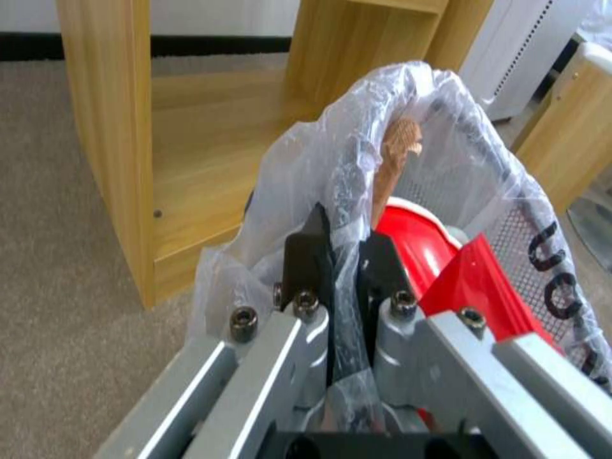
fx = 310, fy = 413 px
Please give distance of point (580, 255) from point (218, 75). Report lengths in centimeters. 135cm
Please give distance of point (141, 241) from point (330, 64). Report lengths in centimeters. 62cm
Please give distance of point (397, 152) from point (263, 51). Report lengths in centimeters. 113cm
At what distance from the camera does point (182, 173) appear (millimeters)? 624mm
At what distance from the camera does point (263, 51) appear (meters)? 1.16m
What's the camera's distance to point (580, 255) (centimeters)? 114cm
